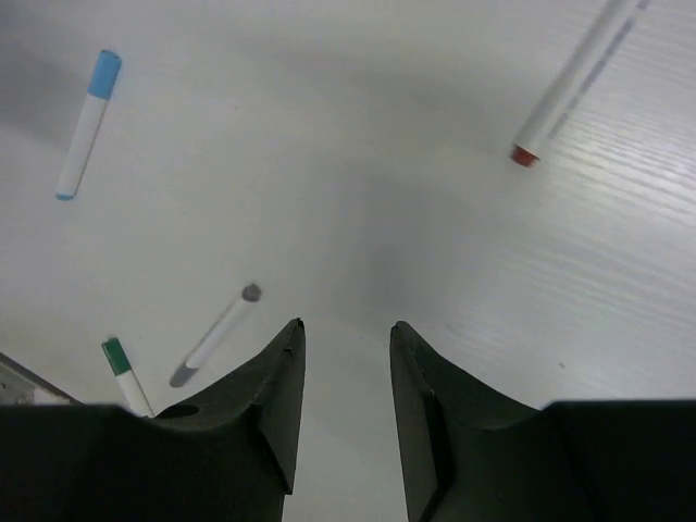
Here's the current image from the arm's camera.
Which is farther out, the spot at pixel (x=356, y=232) or the spot at pixel (x=470, y=114)?
The spot at pixel (x=356, y=232).
Calculate the distance from the spot at pixel (x=631, y=100) to the spot at pixel (x=572, y=94). Use inches. Roughly is fine.
1 inch.
Give me the direct distance from the spot at pixel (x=469, y=499) to the spot at pixel (x=470, y=114). Use inches. Roughly is fine.
8 inches.
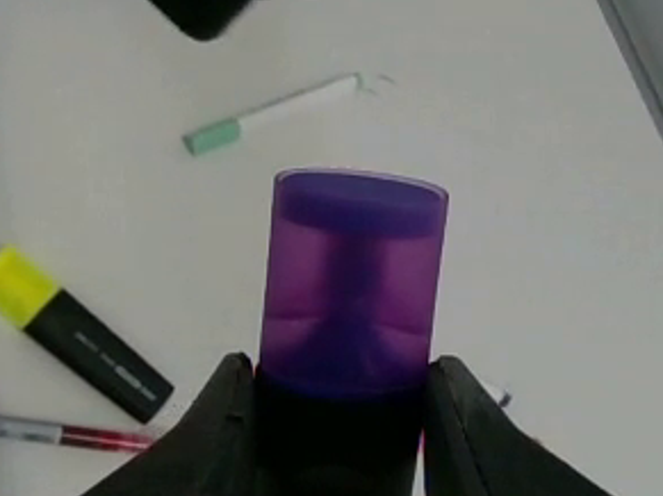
Which is farther out, the spot at pixel (x=475, y=415) or the spot at pixel (x=187, y=208)?
The spot at pixel (x=187, y=208).
Calculate the distance from the spot at pixel (x=531, y=312) to the spot at pixel (x=187, y=208). Use inches. Roughly is fine.
9 inches.
Give me the direct distance from the spot at pixel (x=110, y=401) to the spot at pixel (x=475, y=415). Use inches. Roughly is fine.
13 inches.
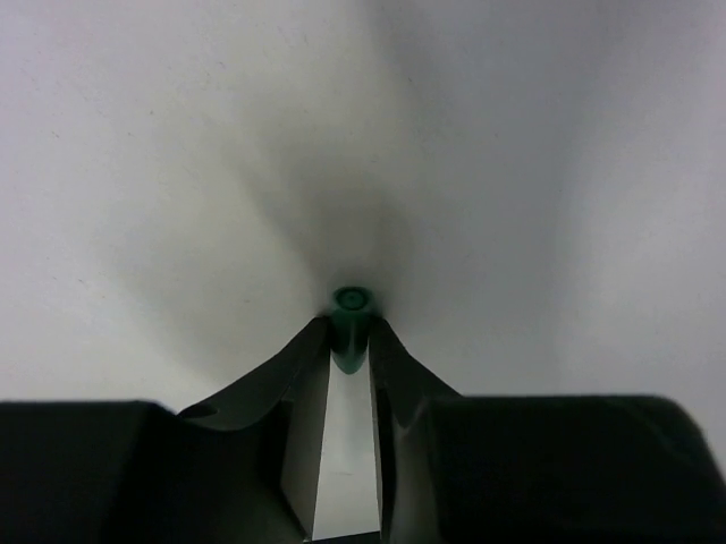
Which is farther out, the spot at pixel (x=661, y=43) or the spot at pixel (x=361, y=481)?
The spot at pixel (x=361, y=481).
Calculate the distance from the spot at pixel (x=682, y=269) to the spot at pixel (x=361, y=481). Use inches. Roughly is fine.
8 inches.
Give me the direct distance from the spot at pixel (x=259, y=186) to the spot at pixel (x=661, y=43). Use inches. Roughly is fine.
3 inches.
